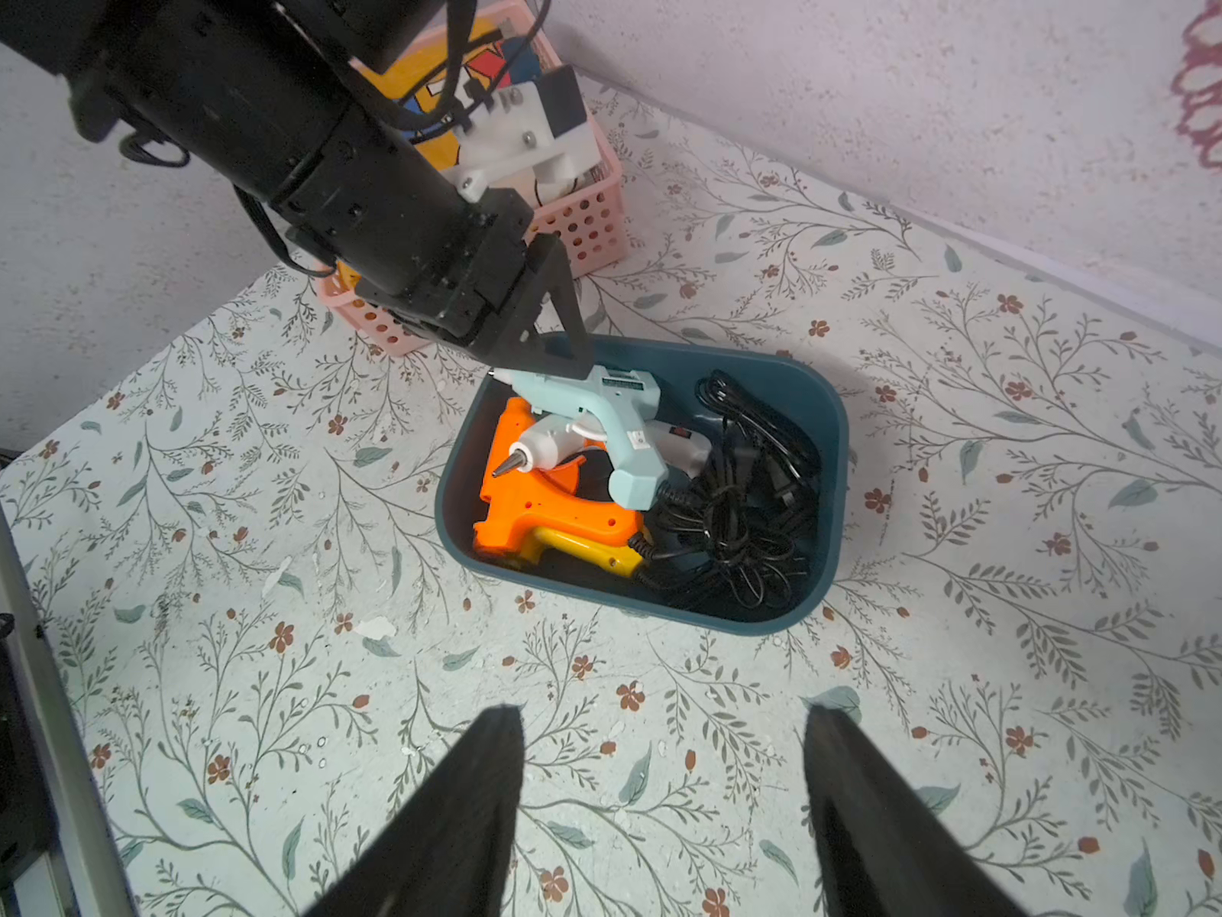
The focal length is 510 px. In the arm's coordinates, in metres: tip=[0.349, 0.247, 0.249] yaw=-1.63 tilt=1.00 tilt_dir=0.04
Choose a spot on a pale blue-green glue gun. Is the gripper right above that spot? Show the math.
Pale blue-green glue gun: pixel (619, 396)
Spot straight below the gripper: (720, 760)
Offset right in the image: about -0.052 m
Offset up in the image: about 0.186 m
Image right, in the arm's axes = (cos(yaw), sin(yaw)) = (cos(-1.63), sin(-1.63)) = (-0.059, -0.998)
Image up, in the arm's axes = (-sin(yaw), cos(yaw)) = (0.998, -0.059)
Move = offset right * image right + offset up * image up = -0.052 * (-0.059, -0.998) + 0.186 * (0.998, -0.059) = (0.189, 0.041) m
Goal = tip + move = (0.349, 0.247) + (0.189, 0.041) = (0.538, 0.288) m
Distance to move = sqrt(0.189^2 + 0.041^2) = 0.193 m
Lined up (within 0.02 m)? 0.193 >= 0.02, so no
